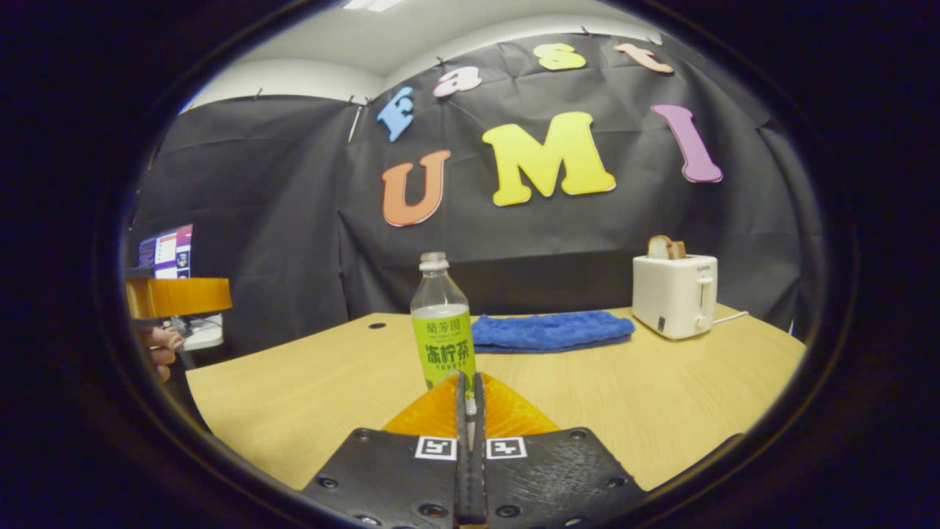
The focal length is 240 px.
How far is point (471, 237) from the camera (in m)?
0.733
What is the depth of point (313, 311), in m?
0.903
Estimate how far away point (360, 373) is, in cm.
36.7
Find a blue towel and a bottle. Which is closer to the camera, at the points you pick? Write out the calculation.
Blue towel: pixel (556, 333), depth: about 45.5 cm
Bottle: pixel (438, 303), depth: about 23.2 cm
Depths: 23.2 < 45.5
Closer: bottle
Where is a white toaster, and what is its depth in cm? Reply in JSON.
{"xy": [673, 281], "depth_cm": 30.2}
